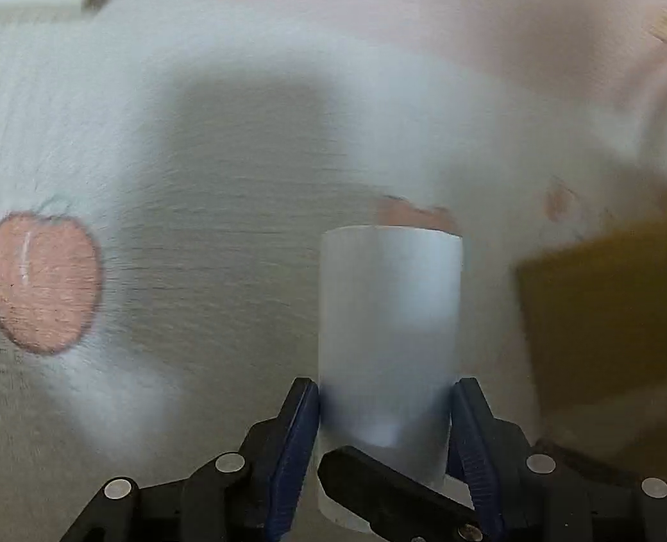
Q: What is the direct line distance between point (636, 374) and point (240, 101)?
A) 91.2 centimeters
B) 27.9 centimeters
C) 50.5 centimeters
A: B
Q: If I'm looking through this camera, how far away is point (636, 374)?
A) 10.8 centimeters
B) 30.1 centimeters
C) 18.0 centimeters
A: C
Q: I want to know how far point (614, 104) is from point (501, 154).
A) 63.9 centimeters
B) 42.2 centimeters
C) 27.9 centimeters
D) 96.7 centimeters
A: C
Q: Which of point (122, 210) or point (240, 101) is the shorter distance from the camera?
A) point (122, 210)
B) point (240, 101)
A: A
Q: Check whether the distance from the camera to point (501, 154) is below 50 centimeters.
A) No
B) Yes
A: B
